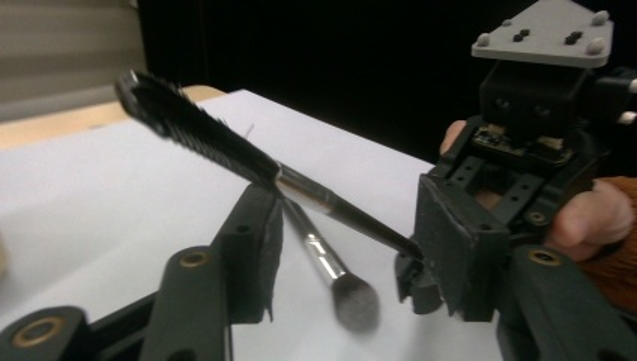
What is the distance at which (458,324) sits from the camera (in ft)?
0.838

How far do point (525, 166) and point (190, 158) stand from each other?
0.327 m

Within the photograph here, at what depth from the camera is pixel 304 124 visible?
525 millimetres

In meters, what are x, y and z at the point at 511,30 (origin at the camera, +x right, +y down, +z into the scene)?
(0.101, -0.078, 0.168)

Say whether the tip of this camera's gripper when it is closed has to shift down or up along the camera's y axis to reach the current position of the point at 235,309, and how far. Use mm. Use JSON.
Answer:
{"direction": "down", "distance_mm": 23}

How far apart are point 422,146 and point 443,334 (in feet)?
2.421

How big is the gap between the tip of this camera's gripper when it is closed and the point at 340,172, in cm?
30.7

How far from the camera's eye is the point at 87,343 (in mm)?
55

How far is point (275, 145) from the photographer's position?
1.462 ft

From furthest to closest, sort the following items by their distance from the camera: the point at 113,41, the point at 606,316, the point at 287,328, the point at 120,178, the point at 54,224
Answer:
the point at 113,41, the point at 120,178, the point at 54,224, the point at 287,328, the point at 606,316

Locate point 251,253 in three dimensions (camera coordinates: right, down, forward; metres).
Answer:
(-0.014, 0.016, 0.071)

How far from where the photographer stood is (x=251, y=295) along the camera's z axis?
7.4 centimetres

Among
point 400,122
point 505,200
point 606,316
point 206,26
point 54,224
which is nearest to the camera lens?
point 606,316

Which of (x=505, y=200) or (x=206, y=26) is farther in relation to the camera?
(x=206, y=26)

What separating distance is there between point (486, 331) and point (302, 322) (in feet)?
0.482

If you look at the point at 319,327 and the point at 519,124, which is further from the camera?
the point at 319,327

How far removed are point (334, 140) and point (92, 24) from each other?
1.393 meters

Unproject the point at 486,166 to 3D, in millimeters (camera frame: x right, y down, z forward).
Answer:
(97, -8, 187)

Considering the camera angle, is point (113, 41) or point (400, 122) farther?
point (113, 41)

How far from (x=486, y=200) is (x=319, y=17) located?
3.035 feet

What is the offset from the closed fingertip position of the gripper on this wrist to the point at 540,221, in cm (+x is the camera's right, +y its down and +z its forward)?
(9.1, 1.3, 3.6)

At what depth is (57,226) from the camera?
254 millimetres

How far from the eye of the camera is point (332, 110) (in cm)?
106.0

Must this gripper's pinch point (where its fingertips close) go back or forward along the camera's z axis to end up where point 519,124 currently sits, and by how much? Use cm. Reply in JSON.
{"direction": "forward", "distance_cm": 6.5}

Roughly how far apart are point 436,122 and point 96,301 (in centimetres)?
85.2

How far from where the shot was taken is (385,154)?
0.493 metres

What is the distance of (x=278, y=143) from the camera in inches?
17.74
